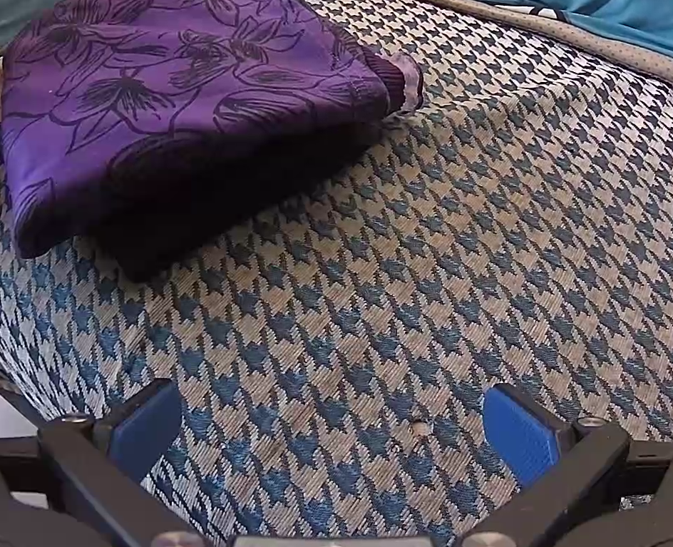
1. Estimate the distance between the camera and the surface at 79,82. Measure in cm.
30.1
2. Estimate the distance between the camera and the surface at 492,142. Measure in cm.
36.9
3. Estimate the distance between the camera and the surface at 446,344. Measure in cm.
26.6
